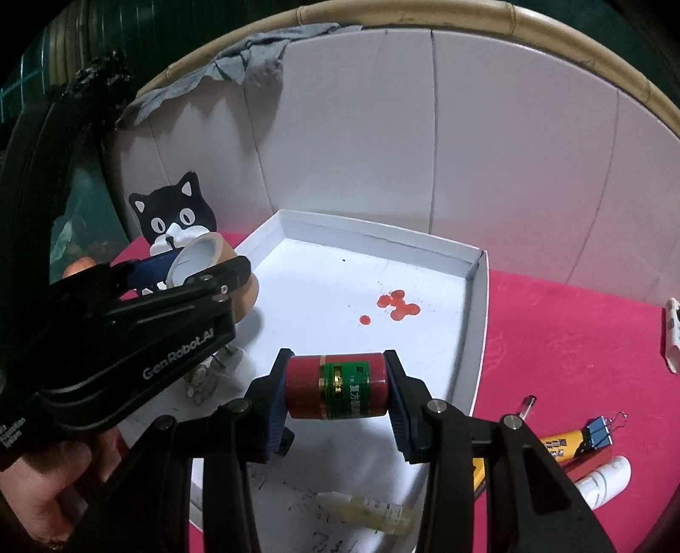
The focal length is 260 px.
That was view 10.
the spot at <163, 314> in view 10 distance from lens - 82 mm
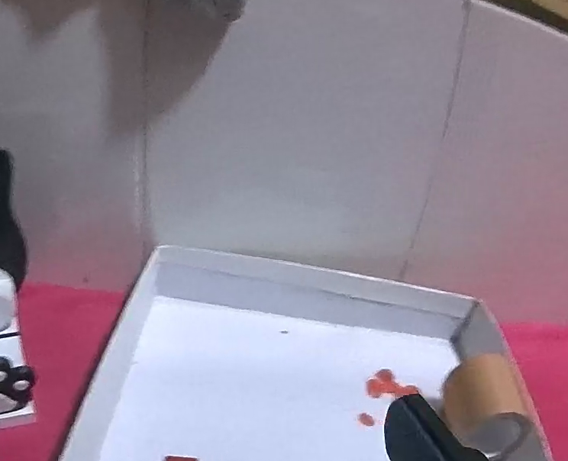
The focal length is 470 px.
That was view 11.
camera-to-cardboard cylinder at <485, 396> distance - 242 mm
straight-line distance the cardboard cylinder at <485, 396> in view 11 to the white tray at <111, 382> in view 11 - 212 mm
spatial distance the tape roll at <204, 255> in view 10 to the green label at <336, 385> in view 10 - 134 mm
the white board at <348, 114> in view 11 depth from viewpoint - 290 mm
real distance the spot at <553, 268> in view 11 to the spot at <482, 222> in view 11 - 103 mm
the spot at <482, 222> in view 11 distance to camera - 341 mm
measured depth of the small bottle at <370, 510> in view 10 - 113 mm
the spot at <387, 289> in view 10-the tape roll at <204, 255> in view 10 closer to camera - The tape roll at <204, 255> in view 10
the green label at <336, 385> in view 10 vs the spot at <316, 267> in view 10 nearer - The green label at <336, 385> in view 10
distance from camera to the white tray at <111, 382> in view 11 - 230 mm
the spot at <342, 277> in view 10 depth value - 278 mm
